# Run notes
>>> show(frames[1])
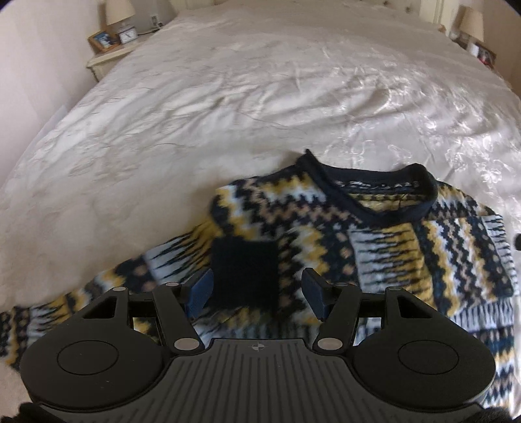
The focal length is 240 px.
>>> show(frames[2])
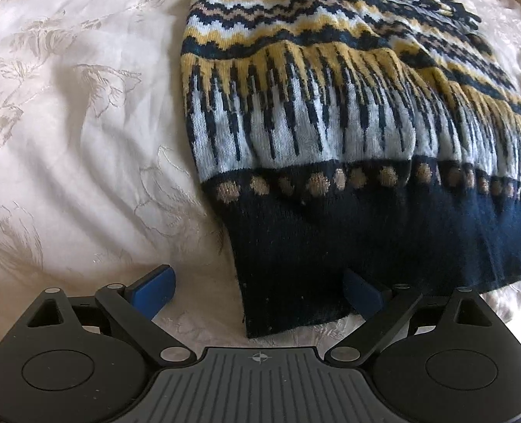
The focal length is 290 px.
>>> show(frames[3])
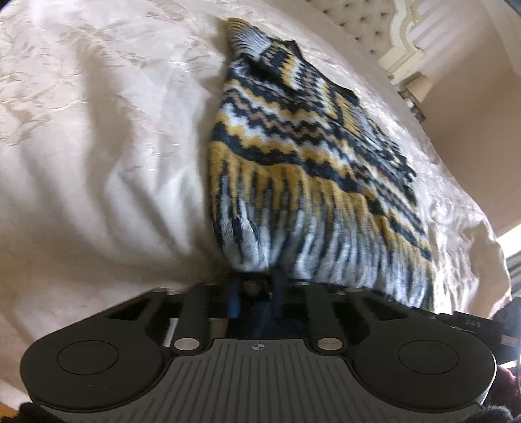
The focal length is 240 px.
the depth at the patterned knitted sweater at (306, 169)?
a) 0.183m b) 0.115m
a)
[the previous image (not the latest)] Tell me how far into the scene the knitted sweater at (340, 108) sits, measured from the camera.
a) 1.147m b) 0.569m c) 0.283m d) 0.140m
d)
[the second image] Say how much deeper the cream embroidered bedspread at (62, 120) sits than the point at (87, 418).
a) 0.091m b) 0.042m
a)
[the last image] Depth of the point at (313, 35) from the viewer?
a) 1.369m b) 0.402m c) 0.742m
c)
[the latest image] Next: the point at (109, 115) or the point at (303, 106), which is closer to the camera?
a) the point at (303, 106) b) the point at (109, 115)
b)
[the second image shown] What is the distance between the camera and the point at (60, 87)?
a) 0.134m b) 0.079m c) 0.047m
a)
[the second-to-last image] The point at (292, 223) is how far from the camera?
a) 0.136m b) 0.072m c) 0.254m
a)
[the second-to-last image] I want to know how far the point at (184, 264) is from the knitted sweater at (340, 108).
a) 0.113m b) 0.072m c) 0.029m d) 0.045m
a)
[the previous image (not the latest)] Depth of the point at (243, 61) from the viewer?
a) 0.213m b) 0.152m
b)
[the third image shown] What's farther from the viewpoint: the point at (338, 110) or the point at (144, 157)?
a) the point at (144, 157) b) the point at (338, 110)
b)
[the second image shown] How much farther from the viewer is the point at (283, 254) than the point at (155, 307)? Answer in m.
0.023m
